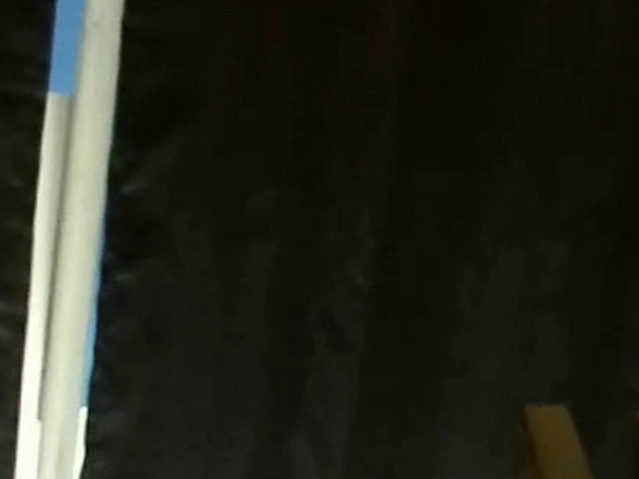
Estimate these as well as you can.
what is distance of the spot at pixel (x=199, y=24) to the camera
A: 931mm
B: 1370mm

A

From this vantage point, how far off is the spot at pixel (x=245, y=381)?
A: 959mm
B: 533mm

A

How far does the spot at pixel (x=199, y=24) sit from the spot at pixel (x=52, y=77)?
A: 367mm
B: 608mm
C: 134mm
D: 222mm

C

